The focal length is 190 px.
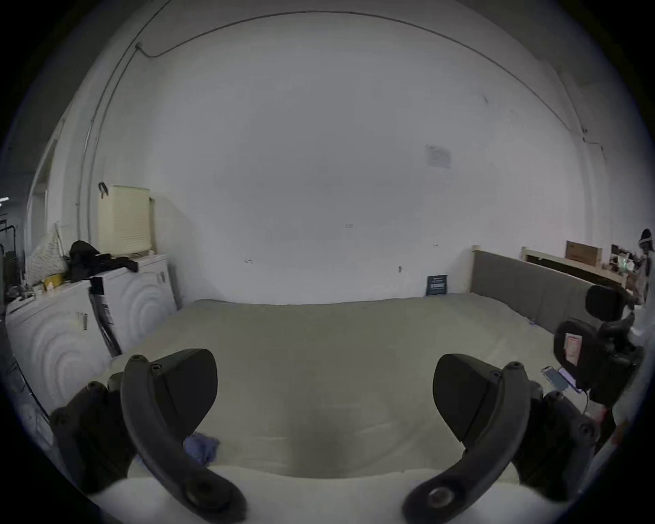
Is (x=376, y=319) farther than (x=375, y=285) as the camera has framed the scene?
No

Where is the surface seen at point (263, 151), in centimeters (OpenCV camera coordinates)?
(-40.0, -69.5, 103.9)

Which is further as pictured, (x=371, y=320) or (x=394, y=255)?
(x=394, y=255)

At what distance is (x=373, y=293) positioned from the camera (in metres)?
1.223

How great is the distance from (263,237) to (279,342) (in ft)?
2.176

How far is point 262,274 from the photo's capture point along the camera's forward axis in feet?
3.871

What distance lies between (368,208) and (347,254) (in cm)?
30.9

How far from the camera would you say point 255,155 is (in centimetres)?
104.1

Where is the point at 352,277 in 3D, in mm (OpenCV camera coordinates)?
(156, 89, 1200)

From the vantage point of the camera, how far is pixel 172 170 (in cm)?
101.6

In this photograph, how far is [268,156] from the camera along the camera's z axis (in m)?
1.048

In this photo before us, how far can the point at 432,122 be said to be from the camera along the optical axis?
1.018 metres

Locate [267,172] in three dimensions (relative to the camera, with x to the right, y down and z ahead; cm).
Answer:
(-37.0, -55.7, 106.7)

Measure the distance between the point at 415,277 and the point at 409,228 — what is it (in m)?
0.332

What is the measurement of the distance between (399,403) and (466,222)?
51.06 inches

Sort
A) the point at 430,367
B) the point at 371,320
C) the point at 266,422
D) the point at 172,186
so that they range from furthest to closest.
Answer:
the point at 172,186 > the point at 371,320 > the point at 430,367 > the point at 266,422

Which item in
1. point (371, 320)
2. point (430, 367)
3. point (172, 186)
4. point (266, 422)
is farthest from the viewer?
point (172, 186)

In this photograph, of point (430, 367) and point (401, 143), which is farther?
point (401, 143)

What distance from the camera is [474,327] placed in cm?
70.8

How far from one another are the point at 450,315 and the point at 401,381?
0.568m

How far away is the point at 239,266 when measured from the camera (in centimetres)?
116.8

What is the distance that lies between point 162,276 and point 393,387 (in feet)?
4.541

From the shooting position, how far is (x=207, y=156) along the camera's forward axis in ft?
3.348
